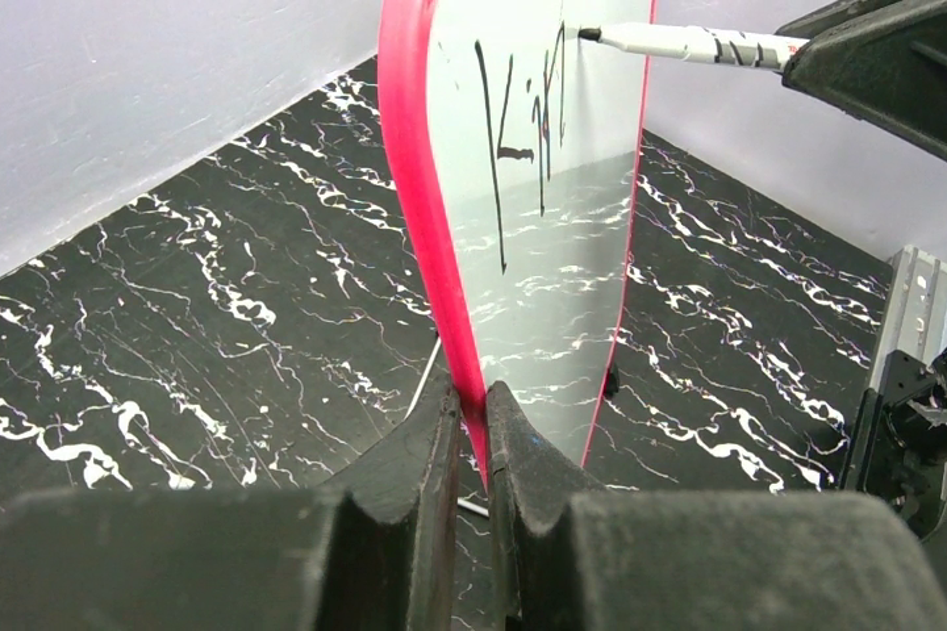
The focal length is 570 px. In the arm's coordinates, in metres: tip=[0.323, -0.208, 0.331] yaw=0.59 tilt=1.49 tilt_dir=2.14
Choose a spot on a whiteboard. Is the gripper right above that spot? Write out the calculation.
Whiteboard: pixel (508, 99)
Where the gripper would land: (471, 388)
Offset right in the picture ≈ -0.004 m
Offset up in the picture ≈ 0.032 m
Picture right, in the arm's axes = (cos(yaw), sin(yaw)) = (cos(0.59), sin(0.59)) = (0.831, 0.556)
Picture up, in the arm's axes = (-sin(yaw), cos(yaw)) = (-0.556, 0.831)
Move = offset right × picture right + offset up × picture up = -0.004 × (0.831, 0.556) + 0.032 × (-0.556, 0.831) = (-0.021, 0.024) m
Target = tip + move = (0.323, -0.208) + (-0.021, 0.024) = (0.302, -0.184) m
Length of the move = √((-0.021)² + 0.024²) = 0.032 m
Lined up (within 0.02 m)? 0.032 ≥ 0.02, so no
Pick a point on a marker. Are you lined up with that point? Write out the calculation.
Marker: pixel (697, 45)
Where the gripper would land: (471, 388)
Offset right in the picture ≈ 0.060 m
Offset up in the picture ≈ 0.096 m
Picture right, in the arm's axes = (cos(yaw), sin(yaw)) = (cos(0.59), sin(0.59)) = (0.831, 0.556)
Picture up, in the arm's axes = (-sin(yaw), cos(yaw)) = (-0.556, 0.831)
Move = offset right × picture right + offset up × picture up = 0.060 × (0.831, 0.556) + 0.096 × (-0.556, 0.831) = (-0.004, 0.113) m
Target = tip + move = (0.323, -0.208) + (-0.004, 0.113) = (0.319, -0.095) m
Length of the move = √((-0.004)² + 0.113²) = 0.113 m
Lined up (within 0.02 m)? 0.113 ≥ 0.02, so no
